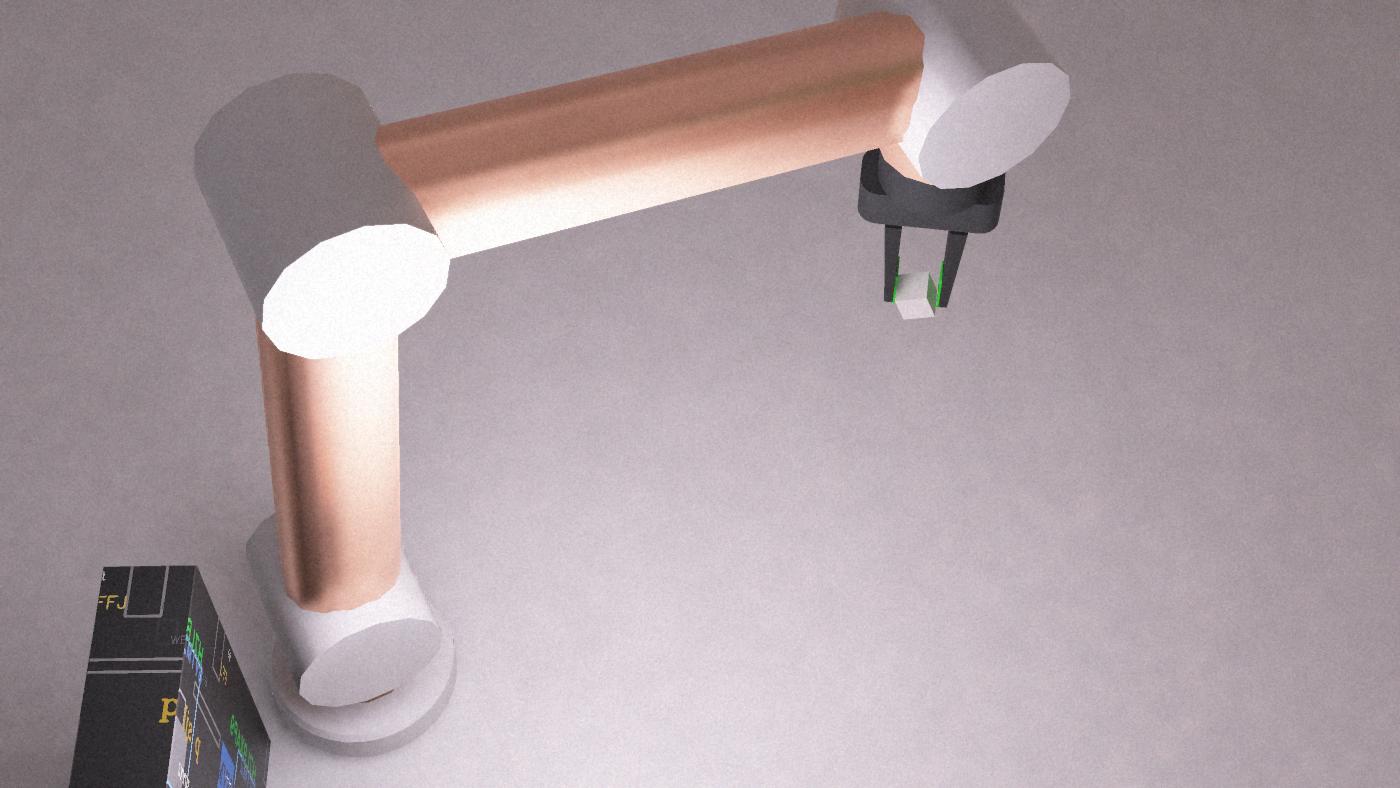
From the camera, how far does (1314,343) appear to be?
67.91 inches

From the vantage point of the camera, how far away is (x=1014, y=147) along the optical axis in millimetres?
1267

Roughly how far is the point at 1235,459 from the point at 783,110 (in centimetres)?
65.5

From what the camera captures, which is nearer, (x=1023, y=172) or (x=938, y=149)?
(x=938, y=149)

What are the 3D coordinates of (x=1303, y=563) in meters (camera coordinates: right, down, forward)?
(0.474, 0.133, 1.611)

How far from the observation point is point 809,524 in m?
1.63

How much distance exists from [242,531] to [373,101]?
17.75 inches

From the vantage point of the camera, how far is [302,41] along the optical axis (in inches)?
74.87

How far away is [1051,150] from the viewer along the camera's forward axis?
6.027 feet

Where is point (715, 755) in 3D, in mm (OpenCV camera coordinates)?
(11, 268, 1520)

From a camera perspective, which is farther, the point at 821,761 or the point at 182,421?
the point at 182,421

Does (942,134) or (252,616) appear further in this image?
(252,616)

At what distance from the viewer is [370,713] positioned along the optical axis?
58.99 inches

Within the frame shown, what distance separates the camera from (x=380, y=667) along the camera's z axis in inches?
56.32

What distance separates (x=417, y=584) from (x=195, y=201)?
20.89 inches

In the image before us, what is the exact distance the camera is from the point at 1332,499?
1.64 m

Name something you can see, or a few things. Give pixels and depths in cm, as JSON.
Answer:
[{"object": "cube", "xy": [916, 295], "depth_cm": 146.3}]

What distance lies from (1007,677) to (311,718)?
52.1 centimetres
